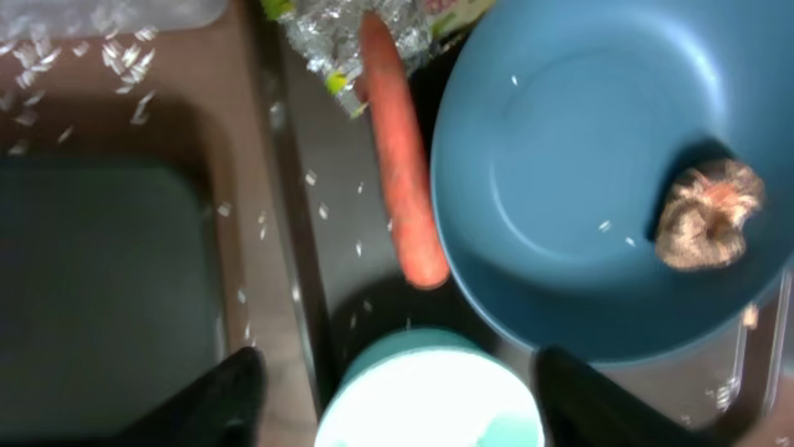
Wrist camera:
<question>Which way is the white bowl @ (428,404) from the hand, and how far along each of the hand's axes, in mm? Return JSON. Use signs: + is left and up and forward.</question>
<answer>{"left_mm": -17, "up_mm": -125, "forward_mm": 93}</answer>
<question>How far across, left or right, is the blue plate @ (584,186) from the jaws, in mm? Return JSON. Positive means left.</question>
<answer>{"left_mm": -106}</answer>
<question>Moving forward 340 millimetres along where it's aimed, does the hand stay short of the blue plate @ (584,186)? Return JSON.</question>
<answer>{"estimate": false}</answer>
